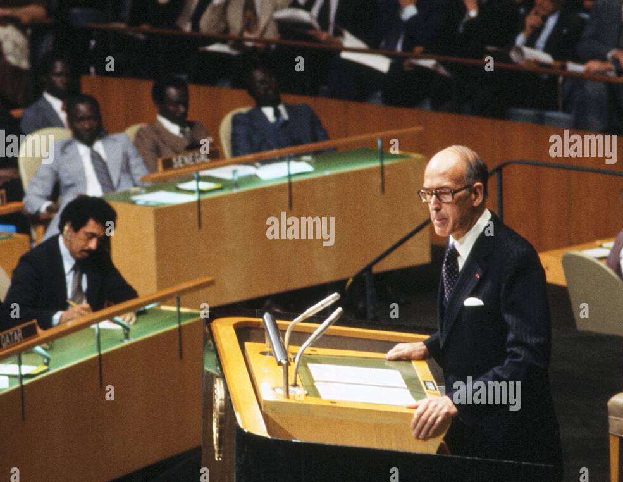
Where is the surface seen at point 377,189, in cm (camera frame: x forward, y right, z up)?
(1461, 37, 29)

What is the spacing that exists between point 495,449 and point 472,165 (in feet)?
2.10

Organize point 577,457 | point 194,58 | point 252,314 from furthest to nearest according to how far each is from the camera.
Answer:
point 194,58 → point 577,457 → point 252,314

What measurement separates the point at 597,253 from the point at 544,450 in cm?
669

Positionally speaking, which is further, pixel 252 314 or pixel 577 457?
pixel 577 457

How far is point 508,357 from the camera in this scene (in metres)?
5.80

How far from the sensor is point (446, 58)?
52.0 feet

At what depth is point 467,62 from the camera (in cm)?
1580

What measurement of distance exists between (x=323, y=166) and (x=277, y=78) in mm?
3208

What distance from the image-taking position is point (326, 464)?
5.23 metres

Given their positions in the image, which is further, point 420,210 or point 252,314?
point 420,210

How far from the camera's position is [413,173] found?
48.7 ft

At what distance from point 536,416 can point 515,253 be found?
0.37 m

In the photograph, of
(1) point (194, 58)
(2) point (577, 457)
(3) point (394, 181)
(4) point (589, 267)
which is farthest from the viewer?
(1) point (194, 58)

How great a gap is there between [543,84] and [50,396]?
21.8 ft

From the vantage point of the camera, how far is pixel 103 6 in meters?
19.8

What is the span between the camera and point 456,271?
20.5 ft

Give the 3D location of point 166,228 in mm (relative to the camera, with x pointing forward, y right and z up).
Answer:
(13076, -720, 61)

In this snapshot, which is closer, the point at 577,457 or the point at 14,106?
the point at 577,457

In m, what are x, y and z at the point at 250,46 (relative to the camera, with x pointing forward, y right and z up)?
(17.96, -0.42, 1.33)

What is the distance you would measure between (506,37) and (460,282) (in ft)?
32.6

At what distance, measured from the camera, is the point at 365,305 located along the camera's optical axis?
1387 cm

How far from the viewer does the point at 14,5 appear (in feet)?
64.9
